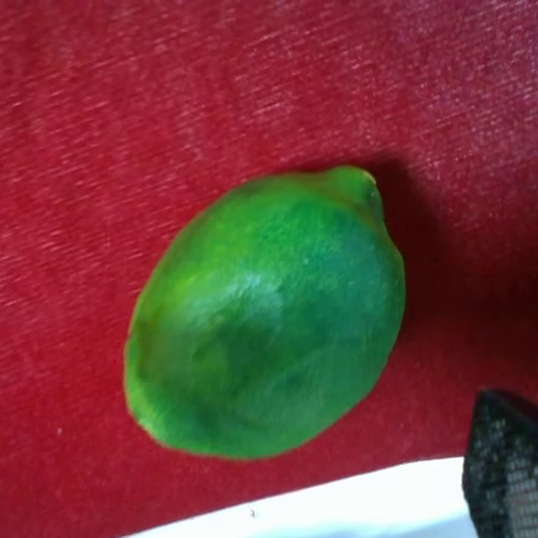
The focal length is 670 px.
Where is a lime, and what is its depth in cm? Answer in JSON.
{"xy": [267, 314], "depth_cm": 15.1}
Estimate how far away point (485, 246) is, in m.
0.21
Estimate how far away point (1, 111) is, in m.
0.20
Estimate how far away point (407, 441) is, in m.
0.23
